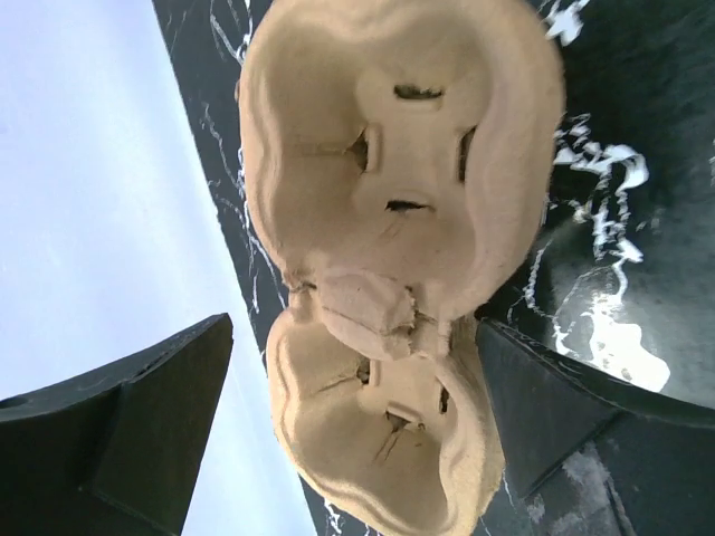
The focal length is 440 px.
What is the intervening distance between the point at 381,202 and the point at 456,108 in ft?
0.159

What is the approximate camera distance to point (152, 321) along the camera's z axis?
0.331 m

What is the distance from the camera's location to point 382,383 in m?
0.218

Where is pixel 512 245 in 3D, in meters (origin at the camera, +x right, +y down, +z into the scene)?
(0.041, -0.007, 0.117)

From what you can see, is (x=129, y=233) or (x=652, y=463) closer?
(x=652, y=463)

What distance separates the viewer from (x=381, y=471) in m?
0.204

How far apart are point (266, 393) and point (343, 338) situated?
19.3 centimetres

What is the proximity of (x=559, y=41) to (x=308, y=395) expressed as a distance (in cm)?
17.7

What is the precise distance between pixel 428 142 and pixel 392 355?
0.265ft

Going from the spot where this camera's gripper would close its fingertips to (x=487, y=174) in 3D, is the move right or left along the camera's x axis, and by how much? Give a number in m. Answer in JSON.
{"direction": "right", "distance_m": 0.036}

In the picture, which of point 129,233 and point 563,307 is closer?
point 563,307

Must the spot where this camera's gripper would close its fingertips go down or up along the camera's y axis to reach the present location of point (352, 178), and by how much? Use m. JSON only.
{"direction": "up", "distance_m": 0.059}

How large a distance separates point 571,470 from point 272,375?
14.5cm

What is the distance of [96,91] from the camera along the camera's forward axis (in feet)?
1.011

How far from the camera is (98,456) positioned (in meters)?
0.074

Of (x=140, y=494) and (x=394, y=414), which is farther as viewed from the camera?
(x=394, y=414)

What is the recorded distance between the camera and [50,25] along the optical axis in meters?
0.290

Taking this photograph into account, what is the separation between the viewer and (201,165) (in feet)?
0.982

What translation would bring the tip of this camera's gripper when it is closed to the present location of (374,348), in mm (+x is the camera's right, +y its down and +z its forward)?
(8, 8, 6)

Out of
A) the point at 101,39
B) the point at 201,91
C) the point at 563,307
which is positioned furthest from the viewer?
the point at 101,39

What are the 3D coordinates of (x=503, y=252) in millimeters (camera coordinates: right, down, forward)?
(39, -5, 118)

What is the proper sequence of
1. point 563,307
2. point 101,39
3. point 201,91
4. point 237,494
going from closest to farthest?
point 563,307
point 201,91
point 101,39
point 237,494

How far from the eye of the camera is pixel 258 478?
37.9cm

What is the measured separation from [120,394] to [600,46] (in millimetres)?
176

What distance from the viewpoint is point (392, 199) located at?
18.1 cm

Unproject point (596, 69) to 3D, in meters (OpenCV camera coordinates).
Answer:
(0.083, -0.071, 0.151)

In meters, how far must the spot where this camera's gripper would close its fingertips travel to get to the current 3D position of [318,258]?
0.035
